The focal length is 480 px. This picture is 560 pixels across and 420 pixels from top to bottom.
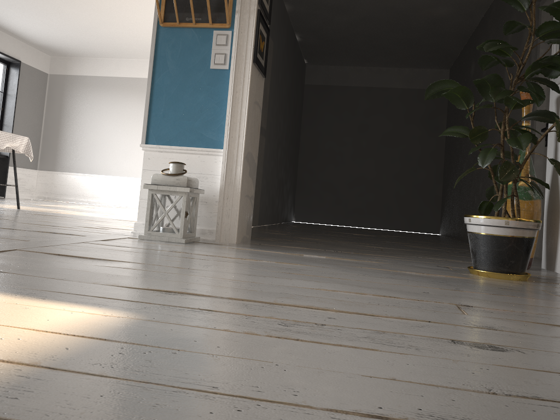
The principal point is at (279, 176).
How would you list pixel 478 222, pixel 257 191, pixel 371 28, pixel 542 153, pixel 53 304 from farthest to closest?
pixel 371 28 > pixel 257 191 > pixel 542 153 > pixel 478 222 > pixel 53 304

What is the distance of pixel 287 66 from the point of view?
719 centimetres

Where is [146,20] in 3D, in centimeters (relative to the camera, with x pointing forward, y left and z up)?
(760, 209, 246)

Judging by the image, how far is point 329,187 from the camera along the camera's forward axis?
901 centimetres

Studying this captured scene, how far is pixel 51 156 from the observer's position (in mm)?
9969

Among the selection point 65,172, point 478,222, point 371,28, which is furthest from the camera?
point 65,172

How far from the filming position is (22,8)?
24.7ft

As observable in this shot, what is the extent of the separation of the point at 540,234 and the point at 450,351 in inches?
147

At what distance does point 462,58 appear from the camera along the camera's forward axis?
767 cm

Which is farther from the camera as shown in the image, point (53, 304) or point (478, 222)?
point (478, 222)

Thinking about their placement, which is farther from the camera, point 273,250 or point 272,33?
point 272,33

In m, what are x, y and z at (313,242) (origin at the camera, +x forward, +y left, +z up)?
(3.78, -0.26, -0.51)

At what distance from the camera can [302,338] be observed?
0.96 meters

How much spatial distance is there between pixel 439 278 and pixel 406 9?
5106mm

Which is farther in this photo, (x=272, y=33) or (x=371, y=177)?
(x=371, y=177)

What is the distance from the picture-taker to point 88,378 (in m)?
0.67

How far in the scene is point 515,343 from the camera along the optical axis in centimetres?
107

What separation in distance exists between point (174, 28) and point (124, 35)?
18.8 ft

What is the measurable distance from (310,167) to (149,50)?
148 inches

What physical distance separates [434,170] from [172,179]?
6.80m

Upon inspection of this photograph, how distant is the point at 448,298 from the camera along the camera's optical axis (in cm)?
158

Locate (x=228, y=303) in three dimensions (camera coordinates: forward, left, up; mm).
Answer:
(1237, 132, -323)

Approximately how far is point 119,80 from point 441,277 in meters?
8.97
